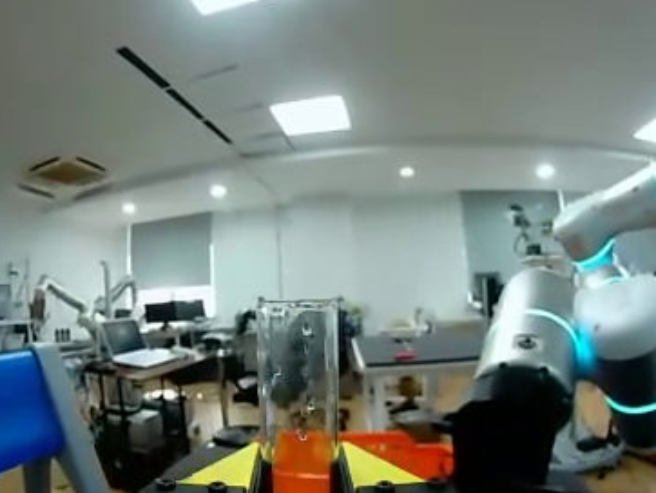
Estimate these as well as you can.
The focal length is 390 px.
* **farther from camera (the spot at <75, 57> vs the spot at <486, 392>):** The spot at <75, 57>
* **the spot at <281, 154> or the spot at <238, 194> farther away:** The spot at <238, 194>
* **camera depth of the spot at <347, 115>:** 3.2 metres
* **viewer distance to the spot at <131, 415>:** 2.2 metres
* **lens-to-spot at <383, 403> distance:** 1.7 metres
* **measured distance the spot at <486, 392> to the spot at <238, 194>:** 5.0 metres
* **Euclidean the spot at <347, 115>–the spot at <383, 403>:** 2.4 metres
